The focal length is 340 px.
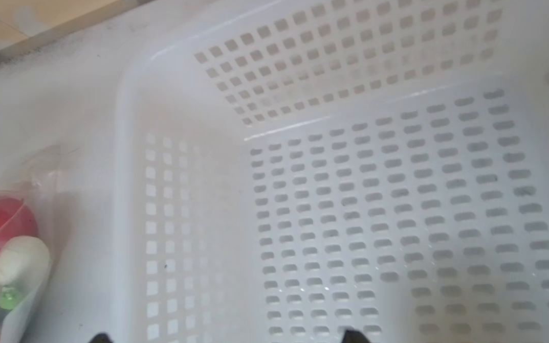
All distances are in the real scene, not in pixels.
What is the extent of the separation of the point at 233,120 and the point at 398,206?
0.127 m

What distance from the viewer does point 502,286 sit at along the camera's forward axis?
21.5 centimetres

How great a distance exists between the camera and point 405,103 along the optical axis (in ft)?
0.806

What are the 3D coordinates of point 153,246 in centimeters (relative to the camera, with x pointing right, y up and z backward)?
(-7.1, -4.1, -19.3)

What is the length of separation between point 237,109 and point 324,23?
8.7cm

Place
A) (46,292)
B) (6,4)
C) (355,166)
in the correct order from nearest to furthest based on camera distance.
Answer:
(355,166)
(46,292)
(6,4)

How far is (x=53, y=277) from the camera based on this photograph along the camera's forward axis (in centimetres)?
33.1

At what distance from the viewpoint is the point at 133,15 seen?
360mm

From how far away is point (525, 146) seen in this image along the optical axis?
0.223 metres

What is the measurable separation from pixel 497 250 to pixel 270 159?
148 millimetres

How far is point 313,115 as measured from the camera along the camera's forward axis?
26.0 centimetres

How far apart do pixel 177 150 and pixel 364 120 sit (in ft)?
0.433

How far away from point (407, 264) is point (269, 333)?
102mm

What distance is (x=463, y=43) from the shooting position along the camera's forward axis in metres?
0.212

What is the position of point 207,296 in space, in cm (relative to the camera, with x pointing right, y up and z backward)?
(-4.4, -7.5, -22.1)

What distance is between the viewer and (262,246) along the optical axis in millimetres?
261

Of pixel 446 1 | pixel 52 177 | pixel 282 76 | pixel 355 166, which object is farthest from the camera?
pixel 52 177

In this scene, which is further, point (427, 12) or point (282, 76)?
point (282, 76)

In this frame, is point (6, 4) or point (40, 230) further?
point (6, 4)

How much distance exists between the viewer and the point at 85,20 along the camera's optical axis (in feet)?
1.346

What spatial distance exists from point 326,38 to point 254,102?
2.64 inches

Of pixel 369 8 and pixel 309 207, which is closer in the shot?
pixel 369 8

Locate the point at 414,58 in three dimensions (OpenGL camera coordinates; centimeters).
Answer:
(8.3, 6.5, -22.1)
